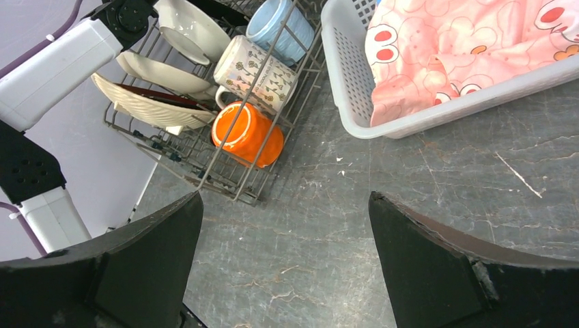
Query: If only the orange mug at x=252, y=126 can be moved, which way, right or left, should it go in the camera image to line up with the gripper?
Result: Right.
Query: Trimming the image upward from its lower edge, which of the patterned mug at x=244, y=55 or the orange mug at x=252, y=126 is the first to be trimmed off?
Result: The orange mug.
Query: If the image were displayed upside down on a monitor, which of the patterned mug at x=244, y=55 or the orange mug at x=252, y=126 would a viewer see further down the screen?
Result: The patterned mug.
